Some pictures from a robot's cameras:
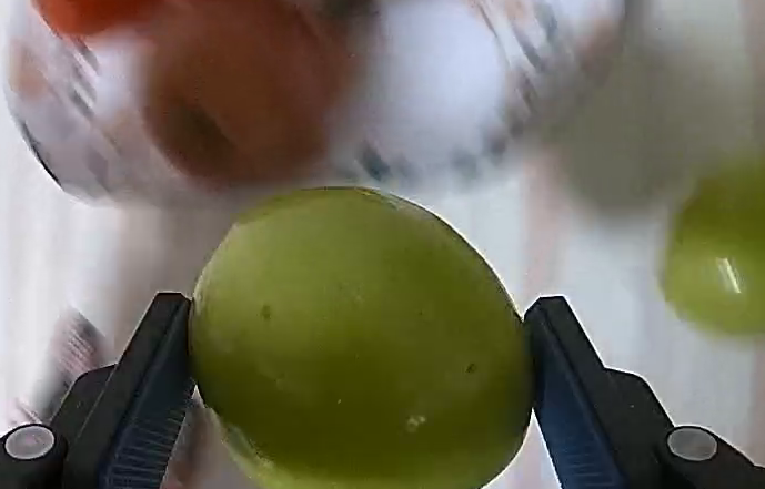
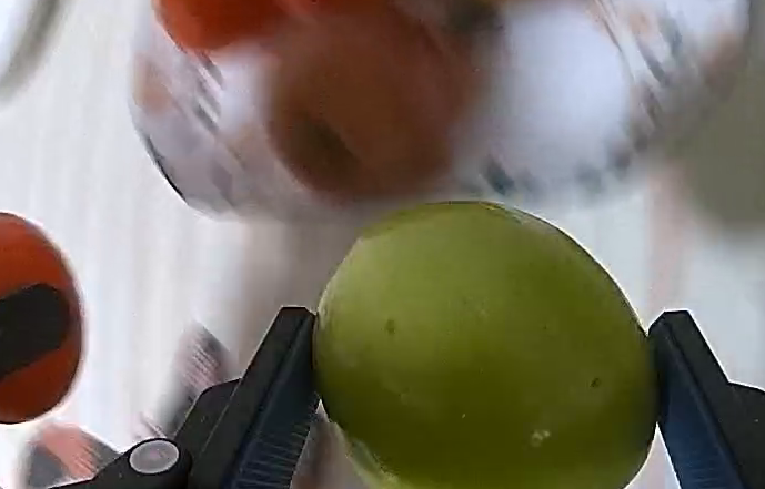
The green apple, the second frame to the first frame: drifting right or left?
left

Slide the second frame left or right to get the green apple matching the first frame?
left

